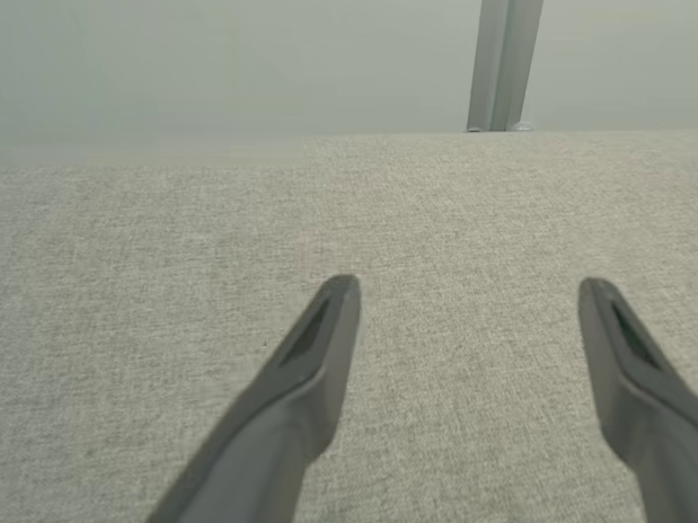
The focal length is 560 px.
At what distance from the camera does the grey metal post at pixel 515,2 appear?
Roughly 58.0 centimetres.
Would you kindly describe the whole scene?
The photo shows a flat, pale grey surface with a woven, fabric-like texture and nothing resting on it in front of the gripper. Grey gripper fingers reach in from the bottom of the picture. Behind the surface are a plain pale background and an upright grey metal post.
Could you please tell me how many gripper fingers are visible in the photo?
There are two gripper fingers visible.
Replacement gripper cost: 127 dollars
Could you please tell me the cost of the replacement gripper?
The replacement gripper costs 127 dollars.
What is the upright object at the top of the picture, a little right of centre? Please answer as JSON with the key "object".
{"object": "grey metal post"}
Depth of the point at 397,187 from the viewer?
Maybe 27.6 centimetres.
